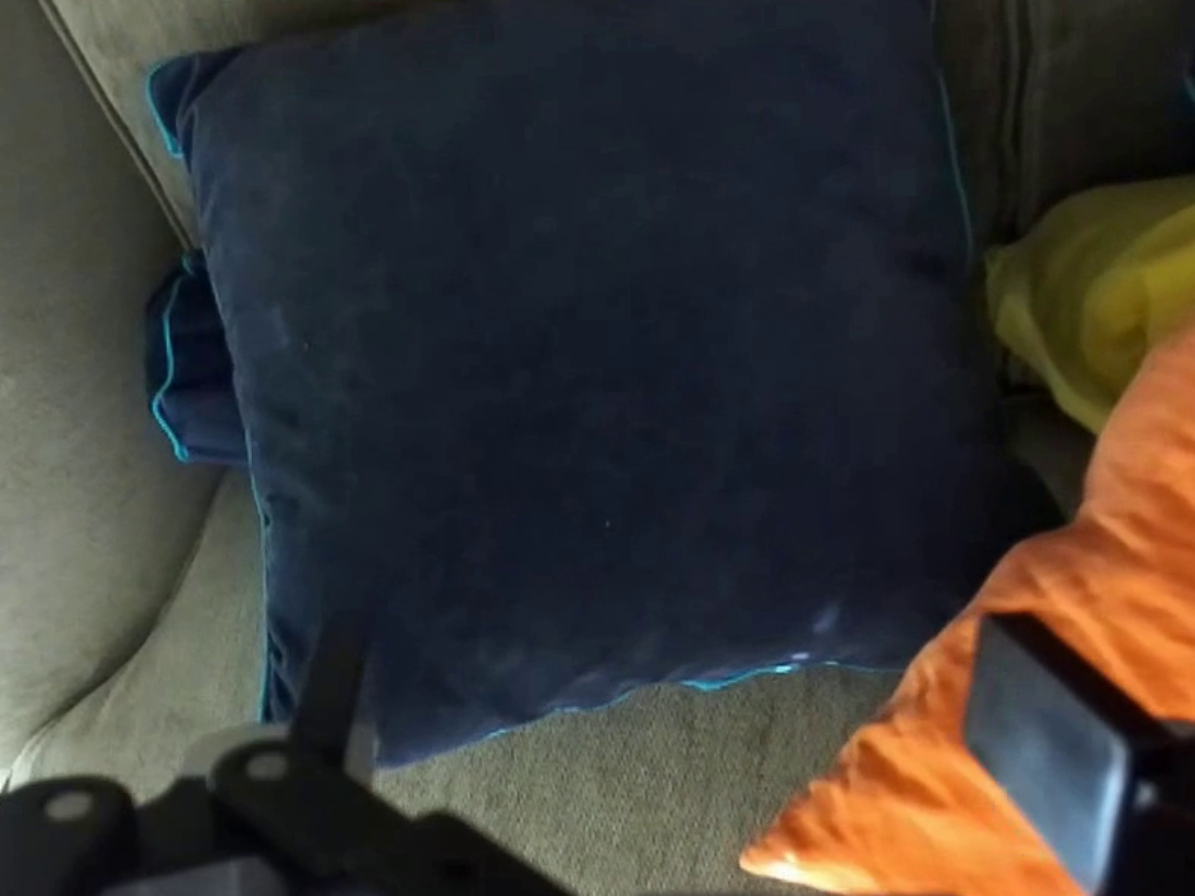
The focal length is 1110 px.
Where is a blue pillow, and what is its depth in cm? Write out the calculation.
Position in the image: (578, 196)
Opposite edges: (240, 407), (965, 266)
Apparent span = sqrt((965 - 240)^2 + (407 - 266)^2) = 739 px
Actual span ≈ 36.6 cm
Distance from the camera = focal length * actual span / apparent span = 1110 * 36.6 / 739 = 55.0 cm
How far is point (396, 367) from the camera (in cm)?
52.9
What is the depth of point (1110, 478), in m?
0.421
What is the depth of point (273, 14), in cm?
65.5
